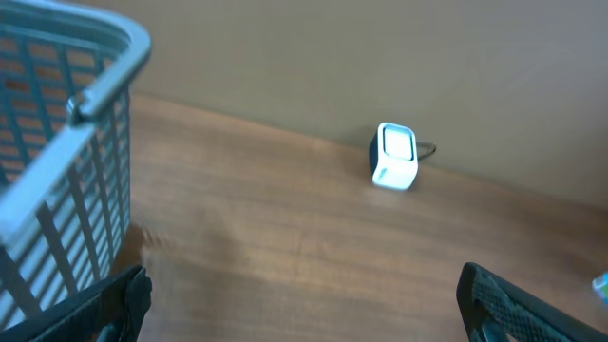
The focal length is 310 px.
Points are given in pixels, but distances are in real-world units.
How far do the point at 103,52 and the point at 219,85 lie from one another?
381 mm

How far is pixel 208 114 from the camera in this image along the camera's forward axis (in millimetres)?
702

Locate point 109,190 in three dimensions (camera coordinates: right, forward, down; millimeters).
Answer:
(-188, 295, 18)

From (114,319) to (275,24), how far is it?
60.6cm

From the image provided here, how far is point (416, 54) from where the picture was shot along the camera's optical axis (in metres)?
0.612

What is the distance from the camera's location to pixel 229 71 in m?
0.662

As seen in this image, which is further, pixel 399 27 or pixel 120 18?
pixel 399 27

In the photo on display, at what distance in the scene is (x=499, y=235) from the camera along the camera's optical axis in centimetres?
63.9

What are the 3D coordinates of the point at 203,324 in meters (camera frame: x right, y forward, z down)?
(-0.124, 0.378, 0.189)

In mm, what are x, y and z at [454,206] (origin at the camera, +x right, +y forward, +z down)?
(330, 675, 77)

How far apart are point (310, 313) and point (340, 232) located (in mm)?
159

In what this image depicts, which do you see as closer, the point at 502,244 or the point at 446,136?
the point at 502,244

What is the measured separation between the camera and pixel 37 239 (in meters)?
0.184

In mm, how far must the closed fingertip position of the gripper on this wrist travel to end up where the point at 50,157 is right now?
165

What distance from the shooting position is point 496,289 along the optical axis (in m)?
0.076

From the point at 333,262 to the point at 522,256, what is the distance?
1.334 ft

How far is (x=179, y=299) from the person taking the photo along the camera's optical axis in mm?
392

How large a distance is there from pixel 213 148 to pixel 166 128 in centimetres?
10.9

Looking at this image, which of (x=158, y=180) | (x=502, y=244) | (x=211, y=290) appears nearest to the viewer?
(x=211, y=290)

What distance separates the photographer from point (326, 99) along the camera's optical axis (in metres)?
0.692

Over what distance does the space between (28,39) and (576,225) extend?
1.059 m

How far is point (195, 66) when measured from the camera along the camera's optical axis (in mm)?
660

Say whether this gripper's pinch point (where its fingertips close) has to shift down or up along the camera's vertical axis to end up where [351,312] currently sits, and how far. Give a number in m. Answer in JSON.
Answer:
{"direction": "down", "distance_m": 0.166}

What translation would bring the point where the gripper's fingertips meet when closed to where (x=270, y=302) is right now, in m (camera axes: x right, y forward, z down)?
(-0.045, 0.324, 0.145)

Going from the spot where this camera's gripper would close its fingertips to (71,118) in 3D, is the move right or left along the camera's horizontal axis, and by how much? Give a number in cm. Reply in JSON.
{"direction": "left", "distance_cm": 14.3}

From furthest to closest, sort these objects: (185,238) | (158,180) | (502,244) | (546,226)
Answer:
(546,226), (502,244), (158,180), (185,238)

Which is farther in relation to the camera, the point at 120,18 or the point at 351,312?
the point at 351,312
